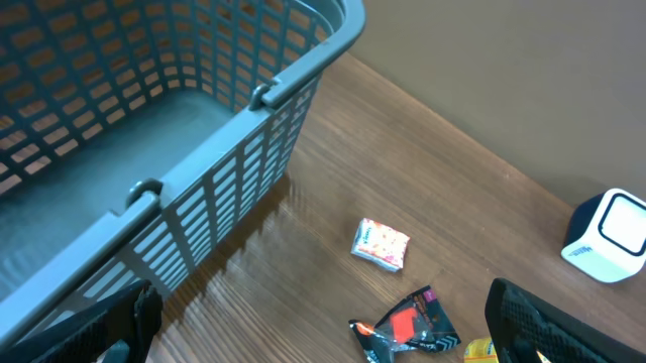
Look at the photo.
does the grey basket at pixel (93, 92) fall within 79 centimetres of gripper tips
Options: Yes | No
Yes
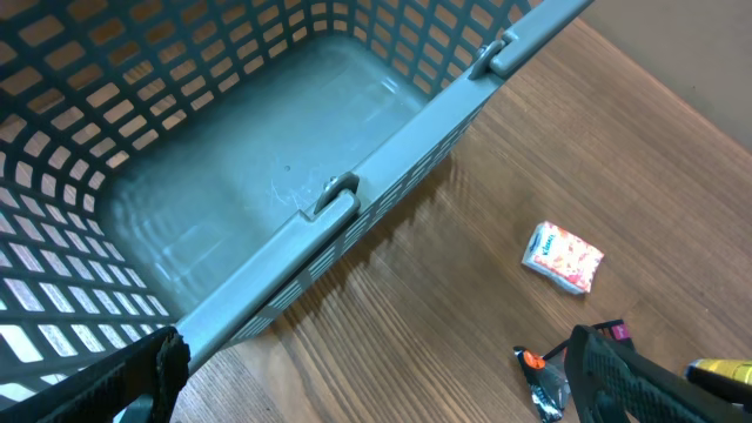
does the blue-grey plastic basket at pixel (226, 127) fall within 20 centimetres of gripper tips
Options: No | Yes
No
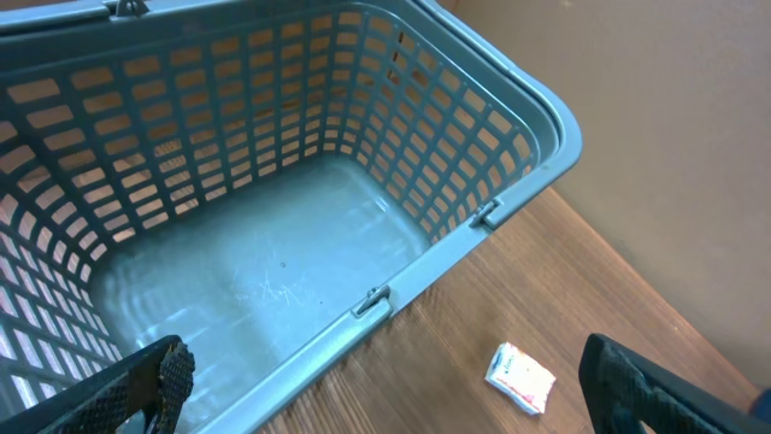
does the blue-grey plastic basket at pixel (271, 152) fall within 29 centimetres of gripper tips
Options: No | Yes
No
